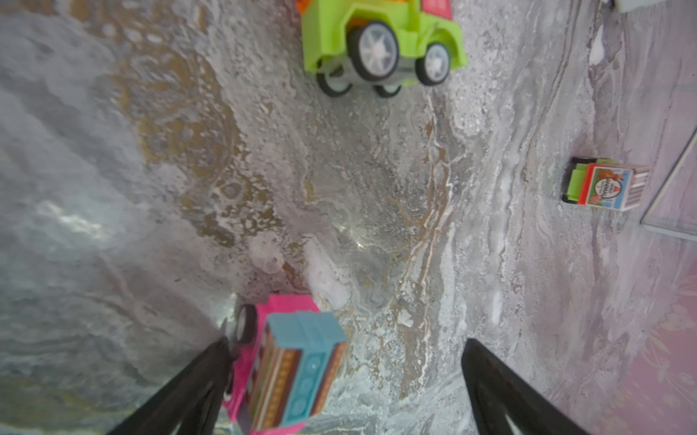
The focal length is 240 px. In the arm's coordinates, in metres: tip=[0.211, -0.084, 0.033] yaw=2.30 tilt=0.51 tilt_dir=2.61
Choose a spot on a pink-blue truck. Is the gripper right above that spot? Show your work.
Pink-blue truck: pixel (289, 369)
Spot straight below the gripper: (323, 314)
Error right in the picture ≈ -0.023 m
Error up in the picture ≈ 0.013 m, ignoring height (the point only appears below the landing spot because of the viewpoint)
Picture right, in the arm's axes = (cos(yaw), sin(yaw)) = (cos(2.30), sin(2.30)) = (-0.666, 0.746)
Picture up, in the arm's axes = (-sin(yaw), cos(yaw)) = (-0.746, -0.666)
Move = error right × picture right + error up × picture up = -0.023 × (-0.666, 0.746) + 0.013 × (-0.746, -0.666) = (0.006, -0.026) m
Target = tip + move = (0.211, -0.084) + (0.006, -0.026) = (0.217, -0.110) m
Distance to move = √(0.006² + (-0.026)²) = 0.027 m
Lined up (within 0.02 m)? 0.027 ≥ 0.02, so no
